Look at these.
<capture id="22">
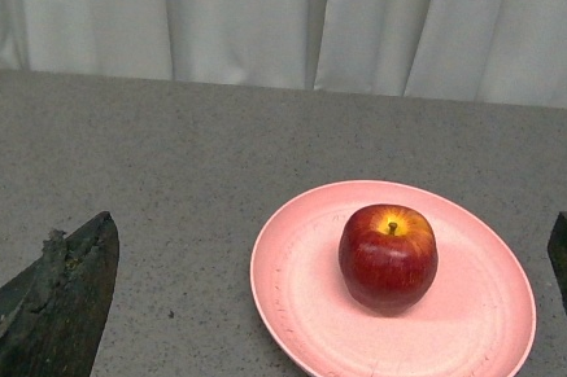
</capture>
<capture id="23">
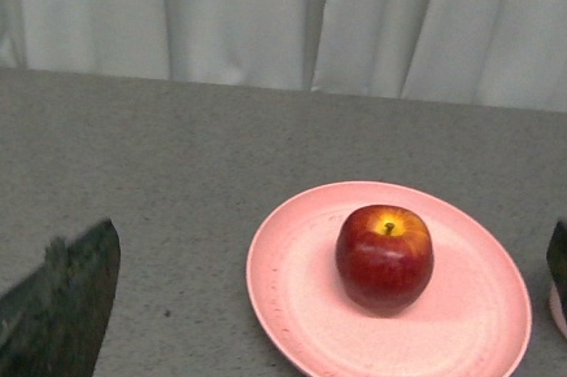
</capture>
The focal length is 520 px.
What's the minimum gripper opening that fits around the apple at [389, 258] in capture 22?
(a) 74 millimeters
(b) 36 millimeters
a
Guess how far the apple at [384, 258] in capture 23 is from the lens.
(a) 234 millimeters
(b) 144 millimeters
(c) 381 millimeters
c
